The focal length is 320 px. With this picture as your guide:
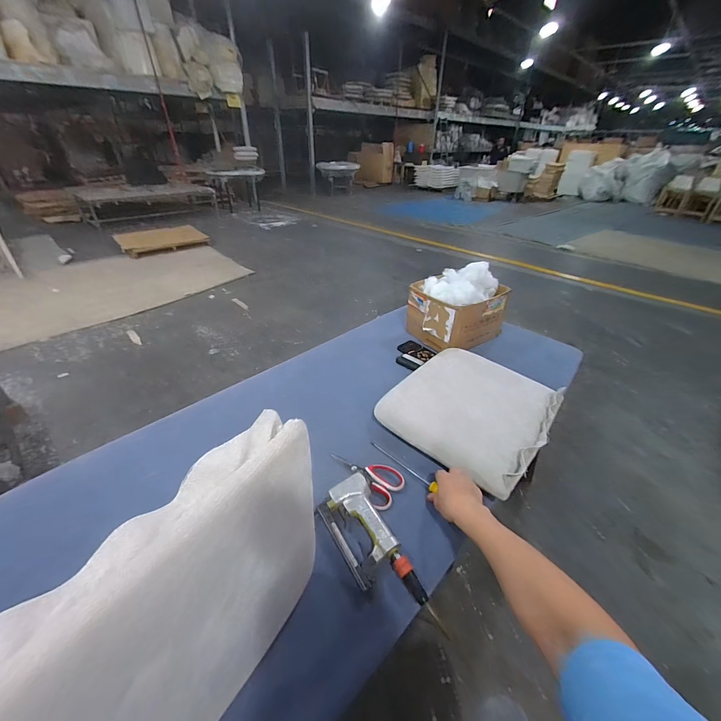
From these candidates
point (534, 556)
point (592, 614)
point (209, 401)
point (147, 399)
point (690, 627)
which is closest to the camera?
point (592, 614)

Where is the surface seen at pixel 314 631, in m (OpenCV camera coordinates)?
(-0.073, 0.429, 0.510)

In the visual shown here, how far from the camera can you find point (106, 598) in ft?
0.71

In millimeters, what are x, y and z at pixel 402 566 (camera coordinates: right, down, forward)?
(74, 364, 571)

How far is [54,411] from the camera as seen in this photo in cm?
191.5

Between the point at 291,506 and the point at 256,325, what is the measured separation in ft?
8.53

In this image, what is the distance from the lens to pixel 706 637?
3.378 ft

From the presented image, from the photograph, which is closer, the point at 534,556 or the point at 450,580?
the point at 534,556

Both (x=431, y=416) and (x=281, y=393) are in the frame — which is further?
(x=281, y=393)

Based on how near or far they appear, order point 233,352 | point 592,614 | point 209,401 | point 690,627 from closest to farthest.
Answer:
point 592,614
point 209,401
point 690,627
point 233,352

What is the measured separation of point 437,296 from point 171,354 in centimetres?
213.3

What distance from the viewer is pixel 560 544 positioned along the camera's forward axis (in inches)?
51.66

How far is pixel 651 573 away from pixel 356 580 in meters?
1.31

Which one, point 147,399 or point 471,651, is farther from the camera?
point 147,399

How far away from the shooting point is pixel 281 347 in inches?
99.54

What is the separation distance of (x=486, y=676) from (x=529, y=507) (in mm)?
625

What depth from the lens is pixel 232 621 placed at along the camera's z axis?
35.7 centimetres

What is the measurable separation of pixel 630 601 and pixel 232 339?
8.781ft

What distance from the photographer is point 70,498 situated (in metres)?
0.76

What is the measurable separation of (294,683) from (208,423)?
2.076 ft

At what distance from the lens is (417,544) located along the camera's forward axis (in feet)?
2.04

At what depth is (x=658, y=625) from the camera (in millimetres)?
1029

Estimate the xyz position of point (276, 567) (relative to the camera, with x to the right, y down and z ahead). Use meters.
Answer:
(-0.106, 0.261, 0.406)
